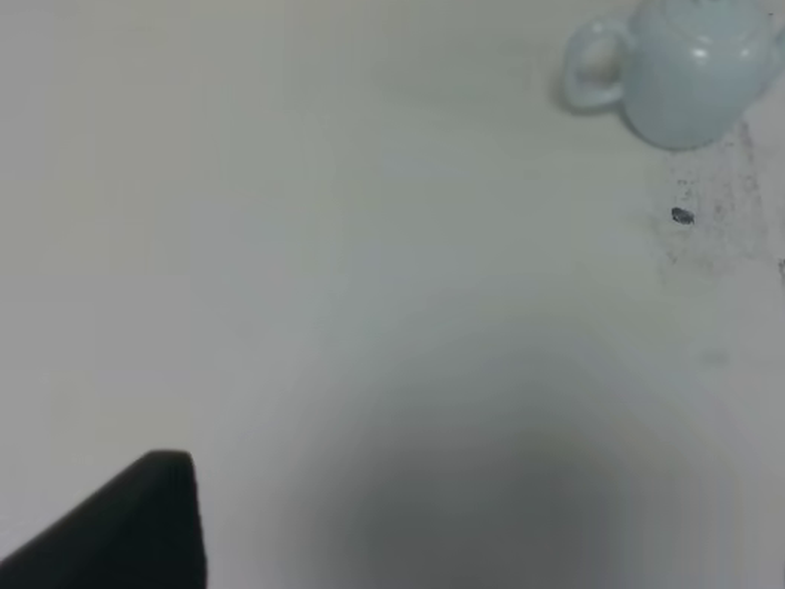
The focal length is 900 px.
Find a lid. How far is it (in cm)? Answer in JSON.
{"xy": [705, 6], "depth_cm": 41.4}
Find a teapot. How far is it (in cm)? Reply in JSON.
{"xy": [702, 51], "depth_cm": 41.0}
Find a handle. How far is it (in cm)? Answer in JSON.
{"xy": [583, 94], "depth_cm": 45.5}
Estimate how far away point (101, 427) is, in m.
0.358
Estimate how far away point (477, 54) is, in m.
0.482
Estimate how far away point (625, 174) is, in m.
0.443
